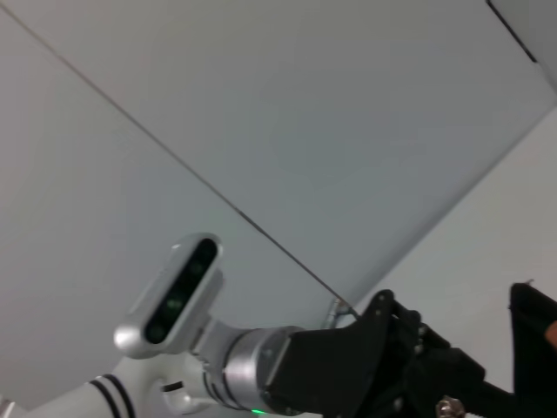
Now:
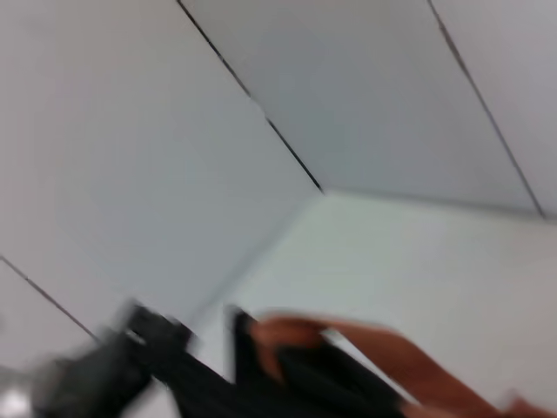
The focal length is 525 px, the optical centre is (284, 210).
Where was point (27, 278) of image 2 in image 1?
[238, 212]
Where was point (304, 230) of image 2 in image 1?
[541, 152]
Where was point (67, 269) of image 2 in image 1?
[275, 203]
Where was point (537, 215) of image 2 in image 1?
out of view
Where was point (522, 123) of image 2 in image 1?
out of view
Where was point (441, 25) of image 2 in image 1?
out of view
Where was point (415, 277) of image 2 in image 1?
out of view
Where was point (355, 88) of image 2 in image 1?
out of view
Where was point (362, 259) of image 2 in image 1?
out of view
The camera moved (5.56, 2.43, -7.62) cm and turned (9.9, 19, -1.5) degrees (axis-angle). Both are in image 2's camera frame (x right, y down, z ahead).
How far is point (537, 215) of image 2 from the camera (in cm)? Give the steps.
In image 1: out of view, so can't triangulate
Depth by eye ≈ 52.2 cm
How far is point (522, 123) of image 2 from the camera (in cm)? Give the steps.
In image 1: out of view, so can't triangulate
Depth by eye ≈ 44.8 cm
